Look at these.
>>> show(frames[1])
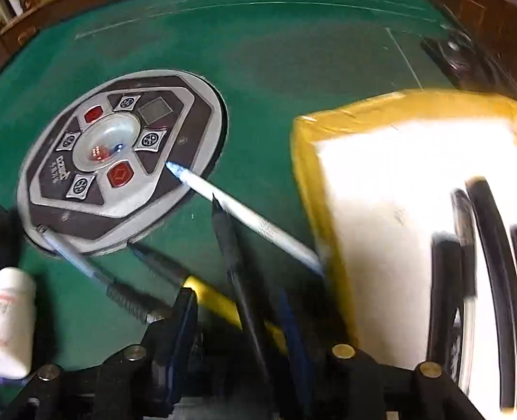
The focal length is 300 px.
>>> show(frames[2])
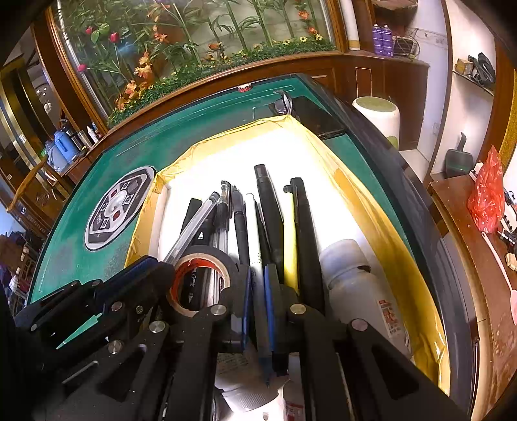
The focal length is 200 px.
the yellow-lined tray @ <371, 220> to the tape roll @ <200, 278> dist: 125 millimeters.
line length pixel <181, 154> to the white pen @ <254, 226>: 243 millimeters.
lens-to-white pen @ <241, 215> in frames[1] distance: 159 millimeters.
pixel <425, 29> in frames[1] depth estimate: 282 millimeters.
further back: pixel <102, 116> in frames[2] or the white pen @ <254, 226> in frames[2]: Pixel <102, 116> in frames[2].
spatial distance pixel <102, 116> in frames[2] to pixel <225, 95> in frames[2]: 1305 millimeters.
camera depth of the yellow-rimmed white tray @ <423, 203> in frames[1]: 143 millimeters.
